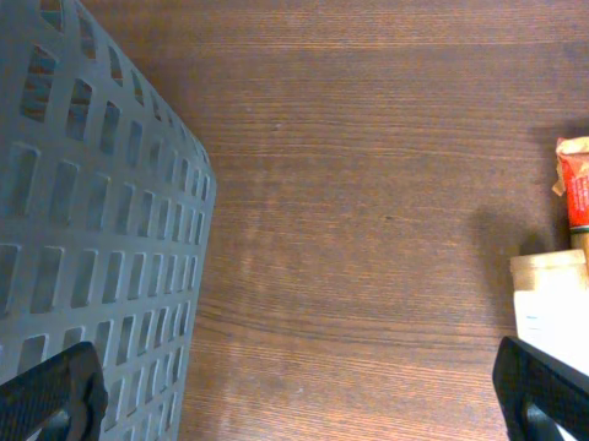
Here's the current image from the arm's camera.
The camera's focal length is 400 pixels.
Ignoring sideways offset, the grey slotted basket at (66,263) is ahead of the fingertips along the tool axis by 8 cm.
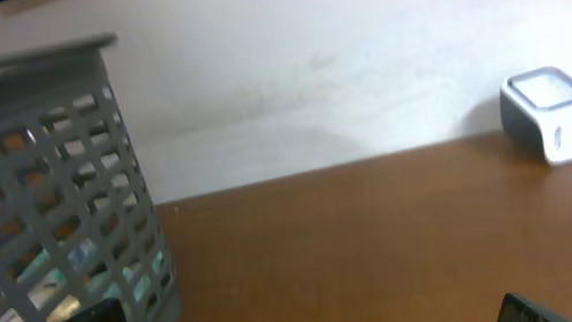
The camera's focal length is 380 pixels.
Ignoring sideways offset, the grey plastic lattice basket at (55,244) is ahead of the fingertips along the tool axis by 14 cm.
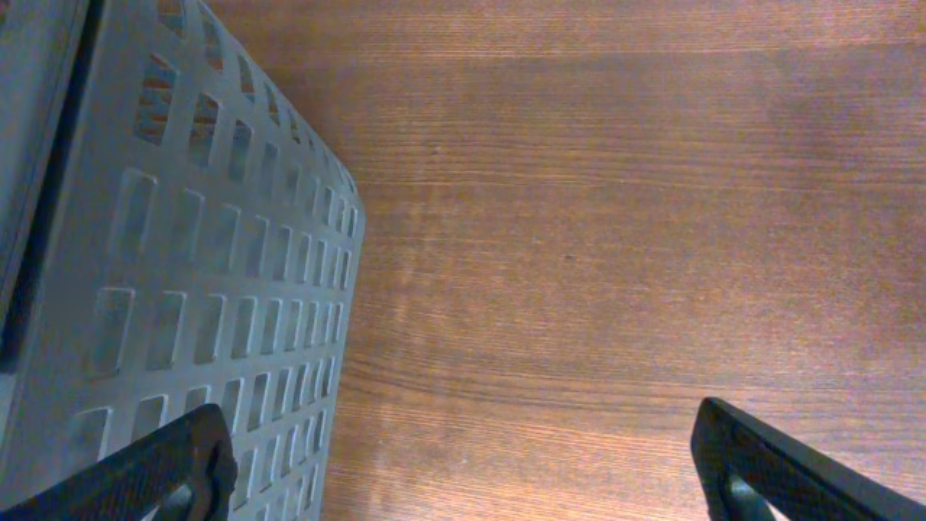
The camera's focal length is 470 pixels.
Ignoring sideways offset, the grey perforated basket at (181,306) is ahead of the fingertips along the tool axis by 7 cm.
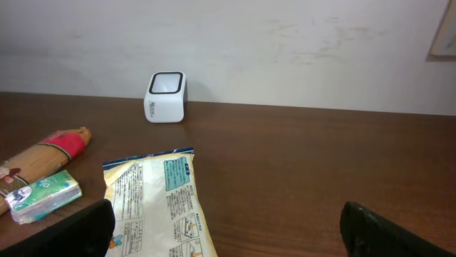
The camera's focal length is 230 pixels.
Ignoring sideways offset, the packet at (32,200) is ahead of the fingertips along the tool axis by 15 cm.
